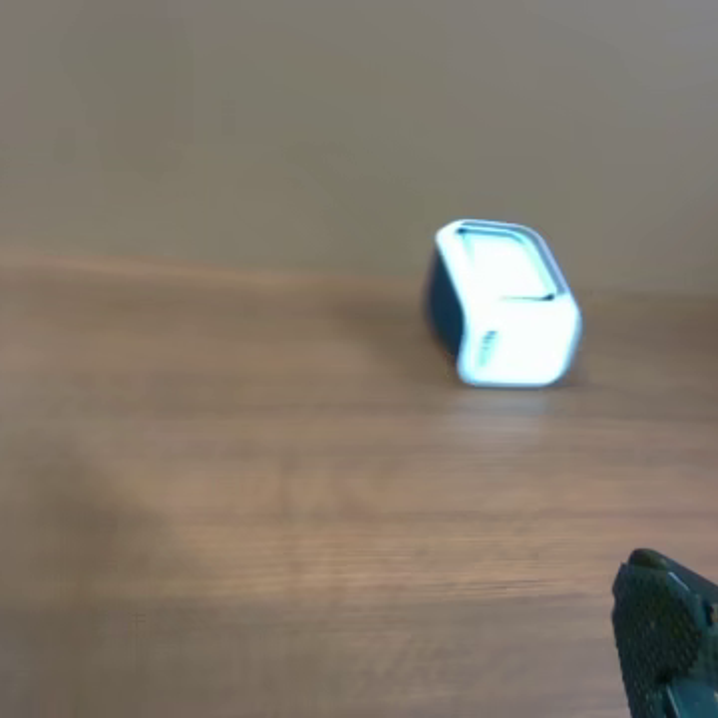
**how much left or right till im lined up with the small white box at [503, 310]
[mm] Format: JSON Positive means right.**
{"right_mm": 159}

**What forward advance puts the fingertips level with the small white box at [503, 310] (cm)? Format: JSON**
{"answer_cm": 37.2}

